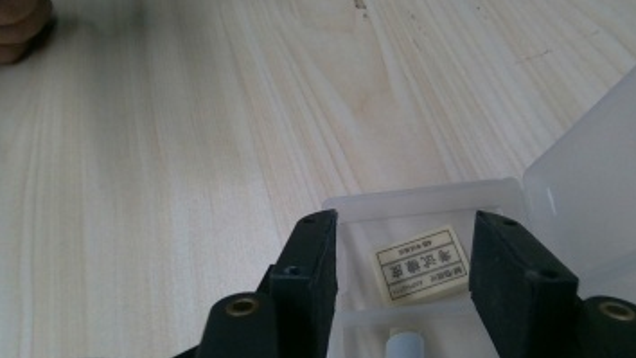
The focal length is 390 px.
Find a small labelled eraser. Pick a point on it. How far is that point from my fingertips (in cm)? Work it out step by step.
Where the fingertips would meet: pixel (396, 242), depth ≈ 11.2 cm
Small labelled eraser: pixel (421, 265), depth ≈ 13.7 cm
Forward = object depth - fingertip depth = 13.7 - 11.2 = 2.5 cm
Right of the fingertips ≈ 1.1 cm
Down from the fingertips ≈ 1.0 cm
Total distance = sqrt(forward^2 + right^2 + down^2) = sqrt(2.5^2 + 1.1^2 + 1.0^2) = 2.9 cm
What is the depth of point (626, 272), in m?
0.10
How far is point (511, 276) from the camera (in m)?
0.07
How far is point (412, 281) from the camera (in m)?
0.14
